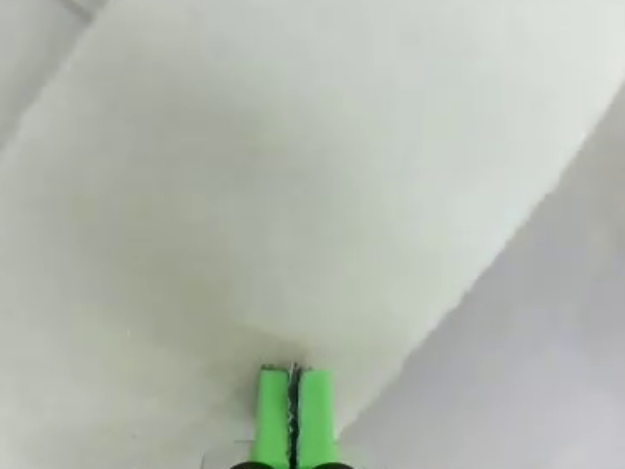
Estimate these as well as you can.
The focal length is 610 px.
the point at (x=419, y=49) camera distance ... 0.142 m
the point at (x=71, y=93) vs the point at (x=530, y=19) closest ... the point at (x=71, y=93)
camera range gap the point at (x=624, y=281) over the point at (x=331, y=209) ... 0.143 m
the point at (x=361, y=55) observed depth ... 0.139 m
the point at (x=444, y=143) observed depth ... 0.152 m
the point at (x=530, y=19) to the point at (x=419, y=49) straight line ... 0.035 m
